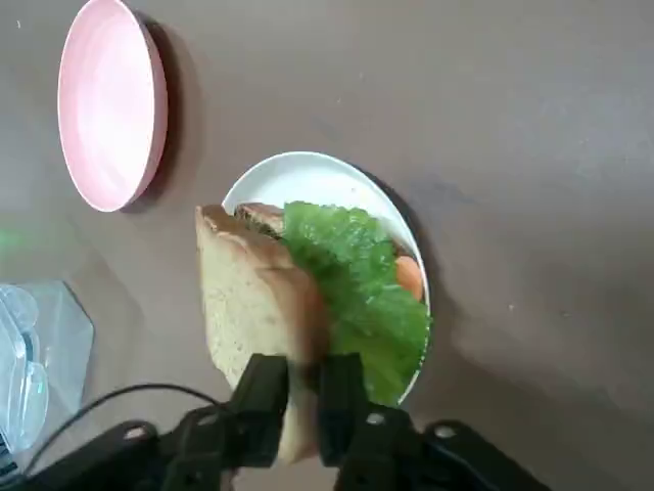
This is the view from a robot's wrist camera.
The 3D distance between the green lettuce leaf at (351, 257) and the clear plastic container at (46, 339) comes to 44 cm.
